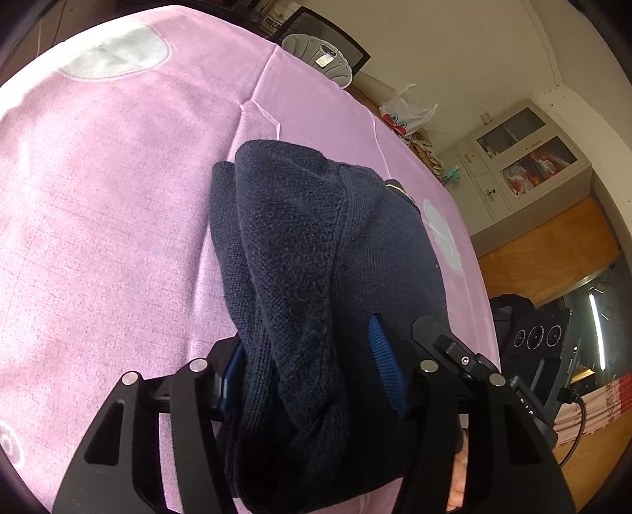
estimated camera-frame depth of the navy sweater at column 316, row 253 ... 0.109 metres.
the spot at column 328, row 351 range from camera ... 0.088 metres.
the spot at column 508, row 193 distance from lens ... 1.228 metres.
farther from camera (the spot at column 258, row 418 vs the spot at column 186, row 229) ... The spot at column 186, row 229.
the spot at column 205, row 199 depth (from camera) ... 0.135 metres.
